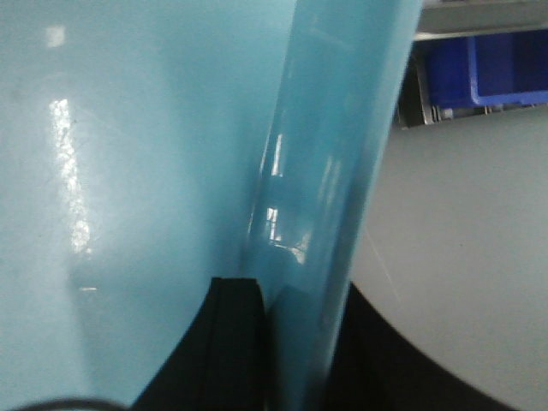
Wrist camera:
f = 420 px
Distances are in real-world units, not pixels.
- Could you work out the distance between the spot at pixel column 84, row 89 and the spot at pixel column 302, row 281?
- About 111 mm.
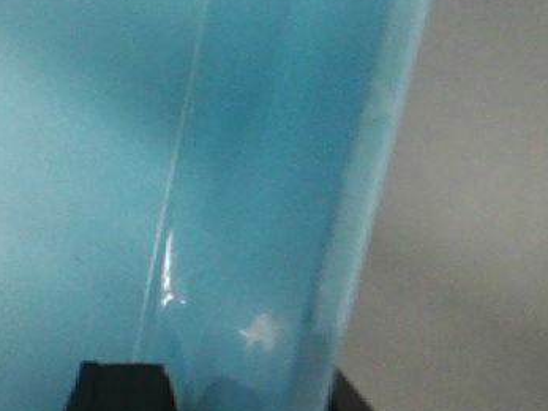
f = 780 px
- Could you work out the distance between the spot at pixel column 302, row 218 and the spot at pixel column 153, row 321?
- About 90 mm.
